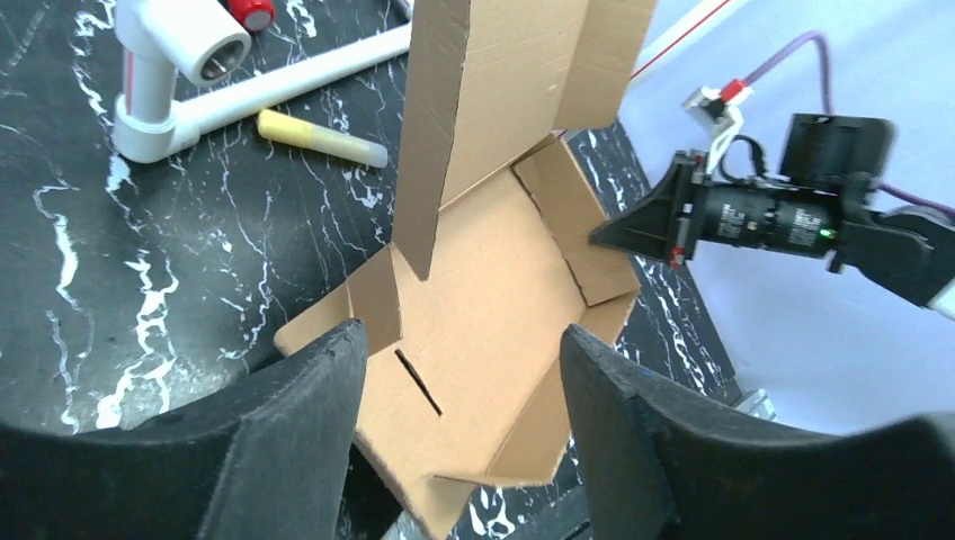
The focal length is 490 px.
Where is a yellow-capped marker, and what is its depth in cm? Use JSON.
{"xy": [286, 129], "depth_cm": 40.4}
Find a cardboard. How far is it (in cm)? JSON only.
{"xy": [489, 275], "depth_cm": 44.2}
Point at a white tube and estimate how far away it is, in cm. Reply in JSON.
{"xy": [220, 107], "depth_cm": 36.7}
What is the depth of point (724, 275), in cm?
76.2
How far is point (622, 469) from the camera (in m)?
0.09
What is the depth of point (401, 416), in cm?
32.9
